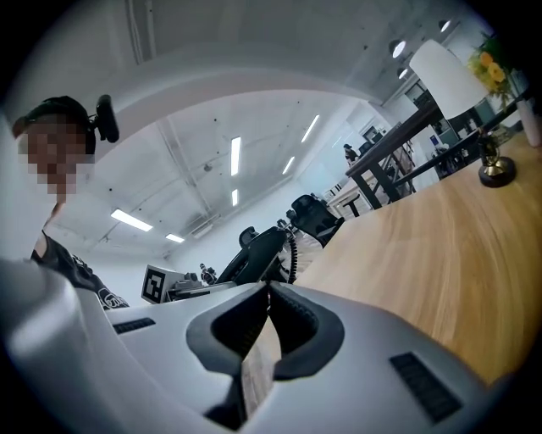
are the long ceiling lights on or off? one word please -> on
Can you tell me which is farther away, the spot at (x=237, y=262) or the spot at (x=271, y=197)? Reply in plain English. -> That's the spot at (x=271, y=197).
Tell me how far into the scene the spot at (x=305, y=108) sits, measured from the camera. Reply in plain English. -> Close to 12.2 feet.
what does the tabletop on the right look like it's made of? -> light-coloured wood
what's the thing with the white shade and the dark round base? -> it's a table lamp.
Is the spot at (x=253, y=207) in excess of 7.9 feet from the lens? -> yes
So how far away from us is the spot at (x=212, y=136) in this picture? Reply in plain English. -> About 8.6 feet.
